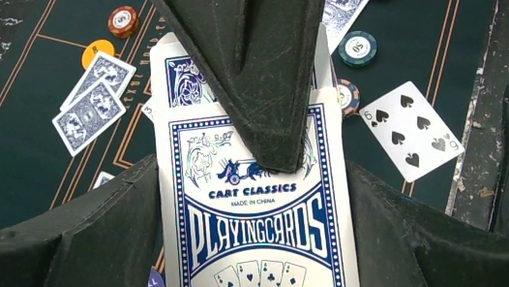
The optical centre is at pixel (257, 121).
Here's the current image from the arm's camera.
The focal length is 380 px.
I need the 3D location of the face card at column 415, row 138 in the camera's coordinate frame (x right, y down, z forward). What is it in mm? (158, 17, 376)
